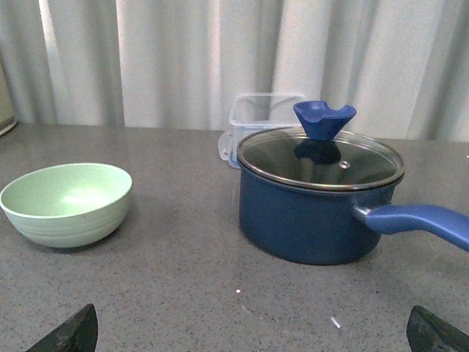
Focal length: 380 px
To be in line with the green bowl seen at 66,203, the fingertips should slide 190 millimeters to the left.
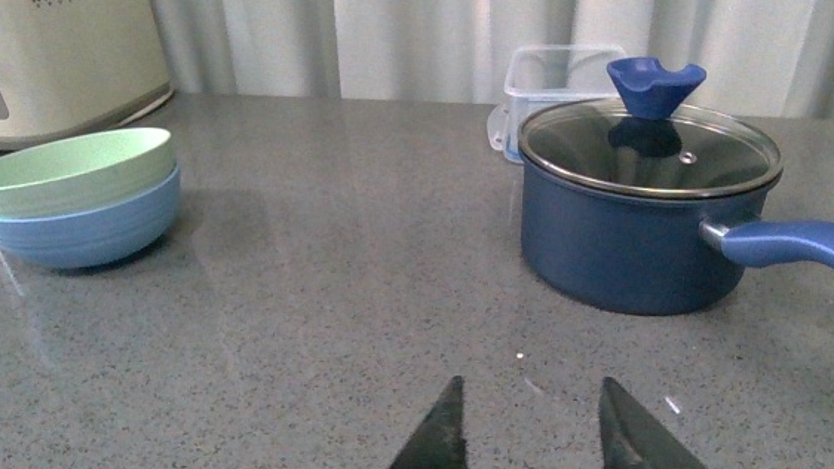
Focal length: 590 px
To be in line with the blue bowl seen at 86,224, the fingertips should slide 261 millimeters to the left.
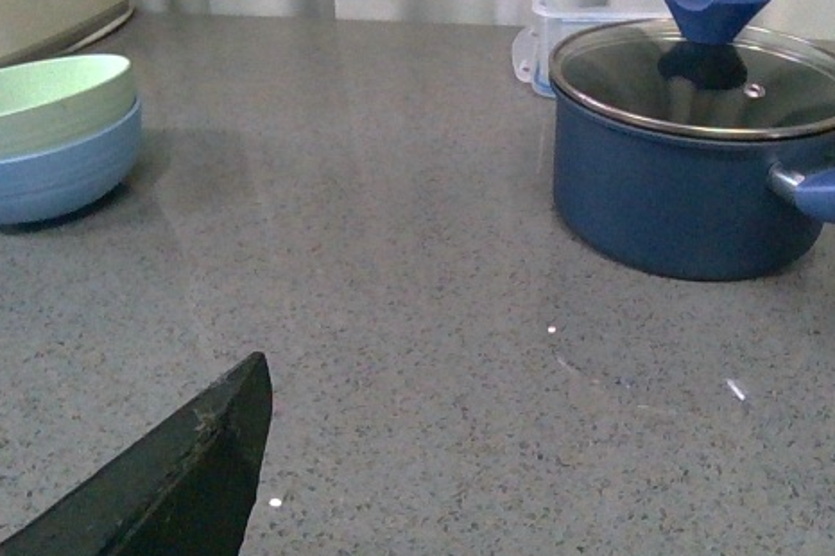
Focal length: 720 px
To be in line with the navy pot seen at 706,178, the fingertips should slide 95 millimeters to the right.
